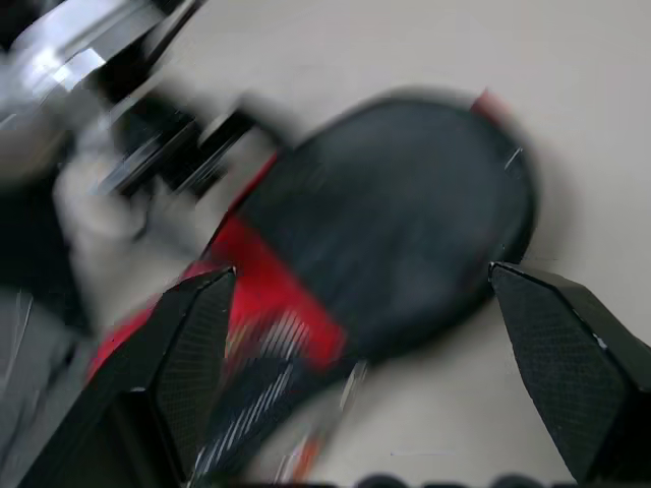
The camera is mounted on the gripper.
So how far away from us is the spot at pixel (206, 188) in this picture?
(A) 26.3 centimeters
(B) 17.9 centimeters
A
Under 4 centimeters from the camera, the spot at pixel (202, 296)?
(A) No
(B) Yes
A
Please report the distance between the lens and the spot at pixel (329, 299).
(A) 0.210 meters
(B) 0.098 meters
A
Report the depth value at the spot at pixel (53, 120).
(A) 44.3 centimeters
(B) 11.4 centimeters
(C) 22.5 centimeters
C
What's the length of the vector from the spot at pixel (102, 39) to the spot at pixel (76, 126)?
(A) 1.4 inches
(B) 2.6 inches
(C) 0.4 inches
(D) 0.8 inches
B
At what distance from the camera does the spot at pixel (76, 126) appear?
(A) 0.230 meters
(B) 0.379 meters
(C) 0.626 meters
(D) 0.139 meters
A
